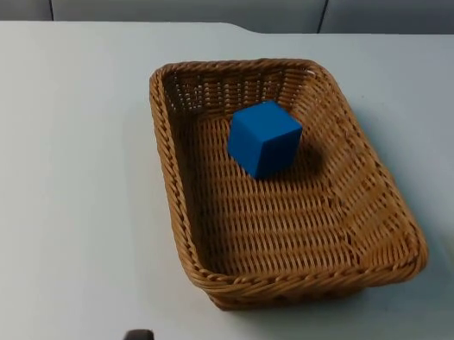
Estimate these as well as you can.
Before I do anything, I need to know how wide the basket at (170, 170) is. approx. 199 millimeters
